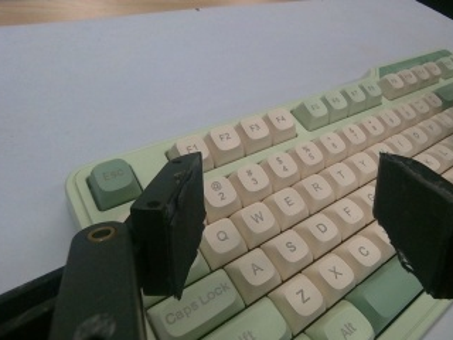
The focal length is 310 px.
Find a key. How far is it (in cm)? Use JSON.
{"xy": [251, 271], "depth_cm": 12.3}
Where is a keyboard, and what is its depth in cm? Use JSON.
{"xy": [297, 275], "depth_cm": 12.8}
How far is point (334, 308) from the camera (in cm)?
12.3
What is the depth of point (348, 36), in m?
0.37
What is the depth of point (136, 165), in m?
0.15
